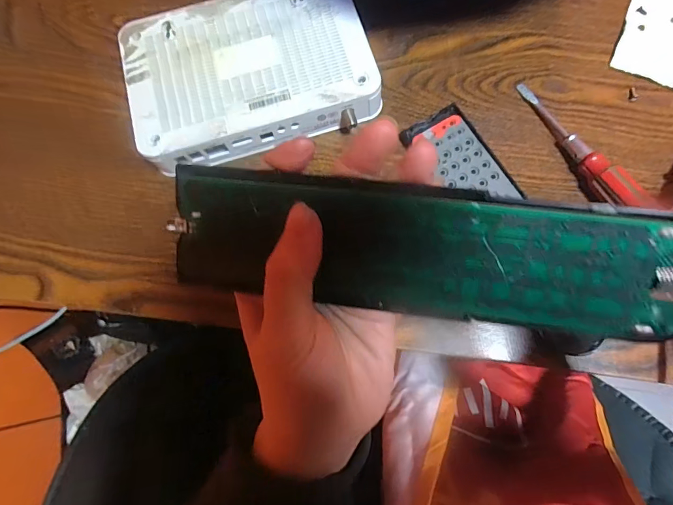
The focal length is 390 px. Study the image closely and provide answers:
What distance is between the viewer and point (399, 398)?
29.4cm

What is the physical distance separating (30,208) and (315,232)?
265 millimetres

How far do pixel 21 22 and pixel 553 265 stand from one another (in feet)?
1.462

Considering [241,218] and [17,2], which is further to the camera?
[17,2]

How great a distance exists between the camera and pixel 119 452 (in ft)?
1.520

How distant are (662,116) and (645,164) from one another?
4.4 centimetres

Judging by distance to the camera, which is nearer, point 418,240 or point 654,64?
point 418,240

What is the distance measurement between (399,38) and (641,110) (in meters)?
0.198

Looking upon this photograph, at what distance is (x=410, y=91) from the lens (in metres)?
0.305

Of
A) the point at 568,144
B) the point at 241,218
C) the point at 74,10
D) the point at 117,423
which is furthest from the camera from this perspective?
the point at 117,423

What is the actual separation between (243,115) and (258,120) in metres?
0.011

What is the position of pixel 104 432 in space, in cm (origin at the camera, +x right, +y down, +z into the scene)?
(-25.3, 19.8, 46.0)

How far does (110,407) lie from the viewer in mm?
472

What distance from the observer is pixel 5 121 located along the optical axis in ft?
1.031

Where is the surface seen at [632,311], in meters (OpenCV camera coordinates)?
(0.098, 0.020, 0.124)

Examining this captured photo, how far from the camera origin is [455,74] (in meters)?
0.304

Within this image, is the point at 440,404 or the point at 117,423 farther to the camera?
the point at 117,423

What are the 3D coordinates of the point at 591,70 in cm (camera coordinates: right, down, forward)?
(20.5, -14.6, 29.5)

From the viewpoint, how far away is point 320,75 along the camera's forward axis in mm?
279

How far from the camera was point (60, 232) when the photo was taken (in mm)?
298

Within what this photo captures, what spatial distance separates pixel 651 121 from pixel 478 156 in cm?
13.8

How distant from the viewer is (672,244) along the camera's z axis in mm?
115

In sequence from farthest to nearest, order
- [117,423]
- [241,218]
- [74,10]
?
[117,423]
[74,10]
[241,218]
